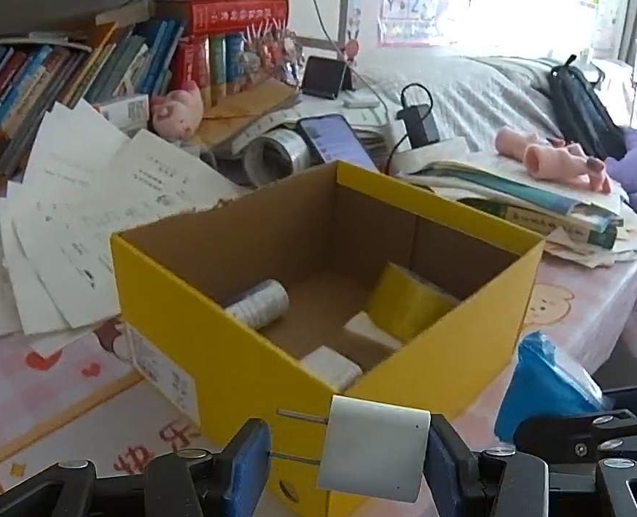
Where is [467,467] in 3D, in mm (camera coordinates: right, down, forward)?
(30, 42, 101)

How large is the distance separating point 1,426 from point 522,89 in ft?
5.79

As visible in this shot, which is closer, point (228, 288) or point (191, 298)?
point (191, 298)

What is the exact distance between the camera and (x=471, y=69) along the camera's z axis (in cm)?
152.6

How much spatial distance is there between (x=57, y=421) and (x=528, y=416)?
32.6 cm

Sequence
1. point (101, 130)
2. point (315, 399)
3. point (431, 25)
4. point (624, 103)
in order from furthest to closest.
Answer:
point (624, 103)
point (431, 25)
point (101, 130)
point (315, 399)

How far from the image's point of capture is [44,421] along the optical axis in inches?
14.06

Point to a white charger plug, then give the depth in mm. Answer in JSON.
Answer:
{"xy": [376, 454], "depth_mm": 130}

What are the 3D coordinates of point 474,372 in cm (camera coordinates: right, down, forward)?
(11.1, 8.1, 37.2)

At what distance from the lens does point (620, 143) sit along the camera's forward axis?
1.81 m

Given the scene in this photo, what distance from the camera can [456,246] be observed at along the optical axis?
0.45 meters

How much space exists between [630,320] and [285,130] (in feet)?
1.96

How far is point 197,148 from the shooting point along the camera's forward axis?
74.8 cm

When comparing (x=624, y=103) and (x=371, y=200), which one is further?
(x=624, y=103)

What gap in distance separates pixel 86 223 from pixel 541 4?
217.1cm

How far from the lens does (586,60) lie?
7.630 ft

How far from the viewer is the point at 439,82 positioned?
4.550ft

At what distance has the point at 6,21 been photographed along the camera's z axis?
700mm
